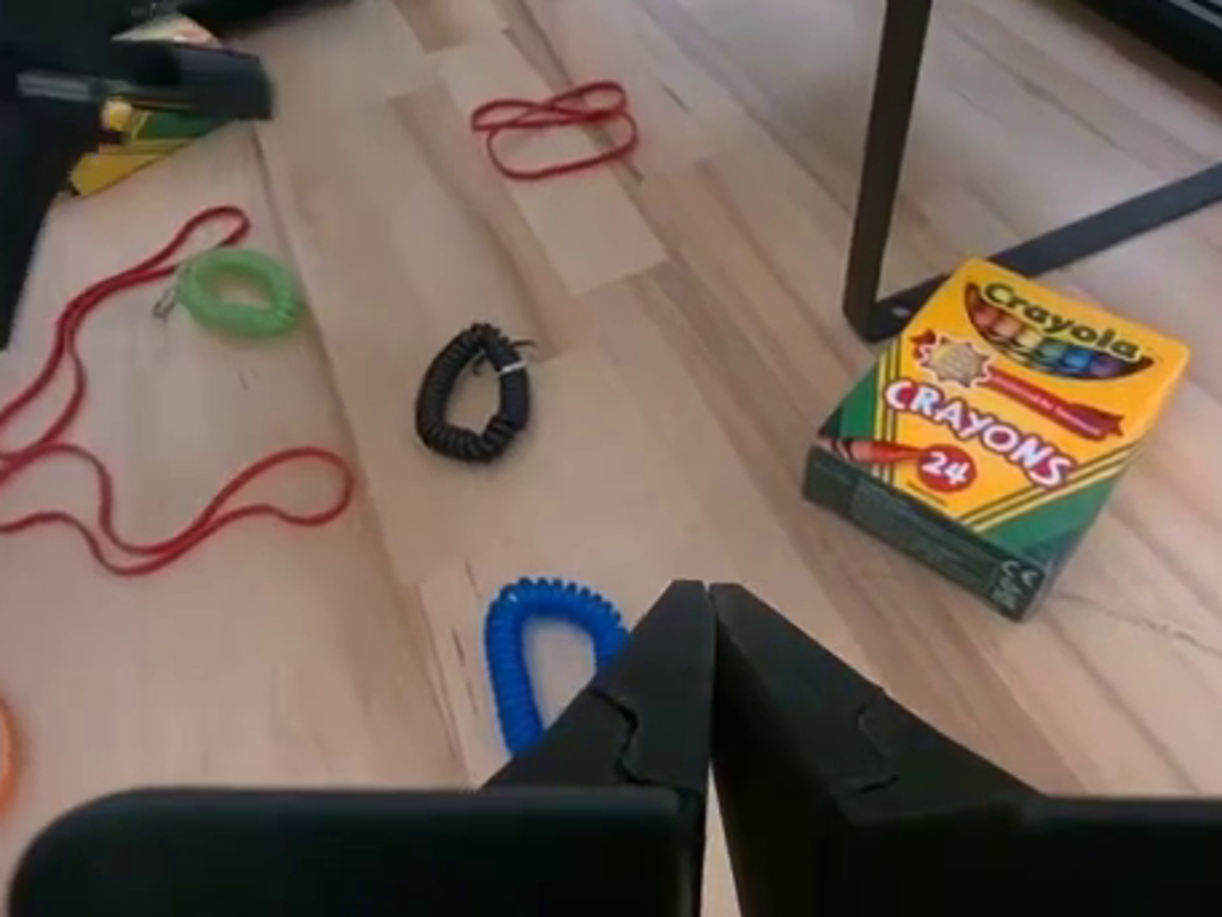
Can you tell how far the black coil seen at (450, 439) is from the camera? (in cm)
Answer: Estimated at 28.5 cm.
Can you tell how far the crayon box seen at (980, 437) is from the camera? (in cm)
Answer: Estimated at 24.0 cm.
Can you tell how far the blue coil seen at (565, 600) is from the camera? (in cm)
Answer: Estimated at 24.6 cm.
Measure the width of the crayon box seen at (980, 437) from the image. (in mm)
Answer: Probably around 73 mm.
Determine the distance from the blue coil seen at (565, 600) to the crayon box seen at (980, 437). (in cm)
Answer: Close to 12.4 cm.
